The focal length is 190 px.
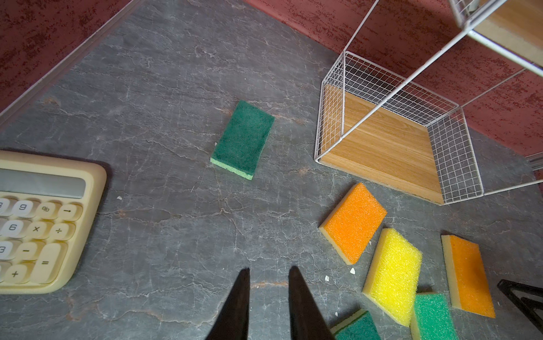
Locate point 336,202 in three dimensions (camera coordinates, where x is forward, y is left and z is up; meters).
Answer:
(0.340, -0.120, -0.057)

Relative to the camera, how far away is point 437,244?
1.232ft

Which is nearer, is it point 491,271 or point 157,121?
point 157,121

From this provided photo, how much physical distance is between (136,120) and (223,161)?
145 millimetres

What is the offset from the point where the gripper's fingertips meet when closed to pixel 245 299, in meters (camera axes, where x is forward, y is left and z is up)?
(-0.021, 0.008, 0.004)

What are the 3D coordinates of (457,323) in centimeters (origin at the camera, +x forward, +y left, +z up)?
(32.7, -32.3, -24.9)

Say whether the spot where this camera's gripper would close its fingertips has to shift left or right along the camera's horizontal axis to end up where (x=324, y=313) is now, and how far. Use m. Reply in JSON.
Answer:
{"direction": "right", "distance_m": 0.079}

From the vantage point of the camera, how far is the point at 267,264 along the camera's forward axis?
27.0cm

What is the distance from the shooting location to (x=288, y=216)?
0.30 m

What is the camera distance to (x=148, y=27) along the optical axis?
14.01 inches

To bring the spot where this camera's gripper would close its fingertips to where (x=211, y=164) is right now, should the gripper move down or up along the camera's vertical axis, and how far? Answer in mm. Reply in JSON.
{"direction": "up", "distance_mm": 57}

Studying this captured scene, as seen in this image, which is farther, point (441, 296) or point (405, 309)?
point (441, 296)

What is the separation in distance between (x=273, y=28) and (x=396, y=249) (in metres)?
0.51

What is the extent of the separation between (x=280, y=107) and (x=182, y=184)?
22.4 centimetres

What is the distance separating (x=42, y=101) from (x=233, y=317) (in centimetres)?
38.1

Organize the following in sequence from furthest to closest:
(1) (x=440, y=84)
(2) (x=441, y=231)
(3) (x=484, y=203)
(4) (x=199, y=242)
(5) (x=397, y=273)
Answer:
1. (1) (x=440, y=84)
2. (3) (x=484, y=203)
3. (2) (x=441, y=231)
4. (5) (x=397, y=273)
5. (4) (x=199, y=242)

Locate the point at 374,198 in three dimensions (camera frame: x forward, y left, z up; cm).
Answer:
(34.2, -18.7, -5.0)

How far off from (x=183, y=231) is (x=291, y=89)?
0.32m

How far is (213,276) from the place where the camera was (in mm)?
247

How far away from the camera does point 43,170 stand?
0.21 m

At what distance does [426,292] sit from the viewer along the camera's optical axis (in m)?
0.31

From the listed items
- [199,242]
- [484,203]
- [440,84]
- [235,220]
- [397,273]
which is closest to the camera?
[199,242]

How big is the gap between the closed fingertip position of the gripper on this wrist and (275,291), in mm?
198

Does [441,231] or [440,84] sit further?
[440,84]

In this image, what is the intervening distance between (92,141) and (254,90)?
264 mm

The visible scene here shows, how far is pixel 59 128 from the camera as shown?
25.5cm

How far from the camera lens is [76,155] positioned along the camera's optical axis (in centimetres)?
25.0
